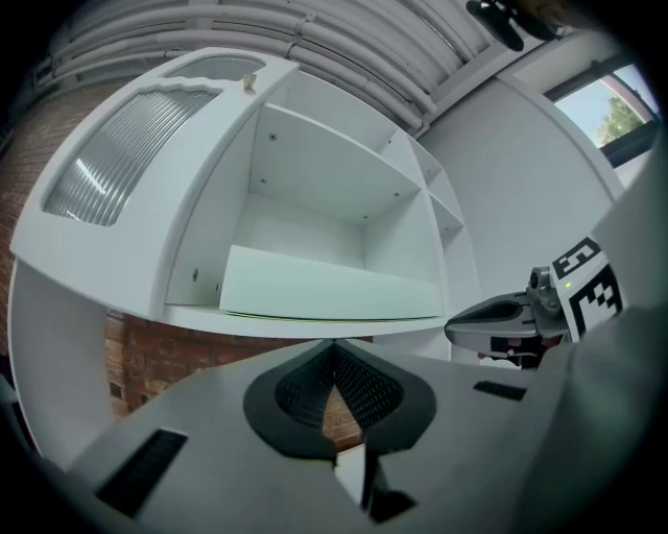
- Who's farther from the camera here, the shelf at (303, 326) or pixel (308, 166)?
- Pixel (308, 166) is the more distant one.
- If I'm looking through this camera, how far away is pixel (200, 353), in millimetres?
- Approximately 290 mm.
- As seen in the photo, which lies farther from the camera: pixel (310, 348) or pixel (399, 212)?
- Pixel (399, 212).
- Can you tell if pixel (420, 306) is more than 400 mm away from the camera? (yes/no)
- No
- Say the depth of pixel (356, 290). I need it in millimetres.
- It's roughly 171 mm from the lens.
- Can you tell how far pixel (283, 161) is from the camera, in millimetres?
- Roughly 290 mm from the viewpoint.
